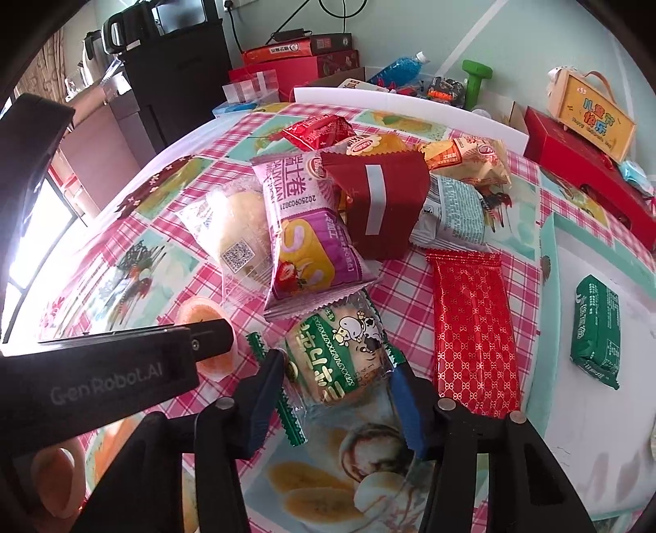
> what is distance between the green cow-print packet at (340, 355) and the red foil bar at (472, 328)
8.0 cm
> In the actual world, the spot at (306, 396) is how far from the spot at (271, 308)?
5.1 cm
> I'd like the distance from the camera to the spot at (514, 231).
18.4 cm
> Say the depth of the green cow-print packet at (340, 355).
11.8 cm
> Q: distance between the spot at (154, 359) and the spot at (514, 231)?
26.2 cm
